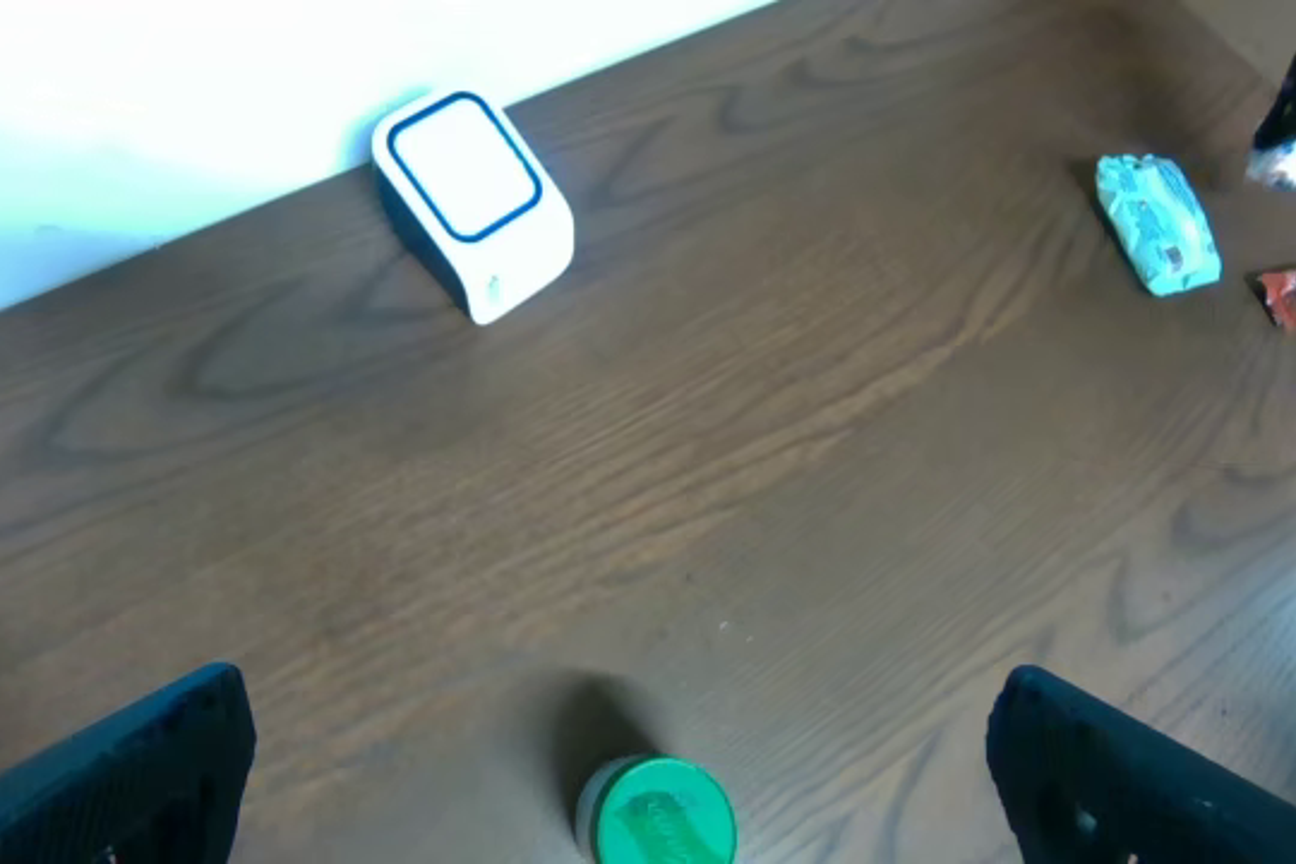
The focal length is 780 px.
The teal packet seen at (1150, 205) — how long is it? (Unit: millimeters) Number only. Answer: 122
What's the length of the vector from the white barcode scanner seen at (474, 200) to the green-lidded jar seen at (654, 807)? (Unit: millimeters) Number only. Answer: 354
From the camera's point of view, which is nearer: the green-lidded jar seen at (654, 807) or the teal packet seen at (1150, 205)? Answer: green-lidded jar
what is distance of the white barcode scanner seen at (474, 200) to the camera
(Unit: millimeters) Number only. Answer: 480
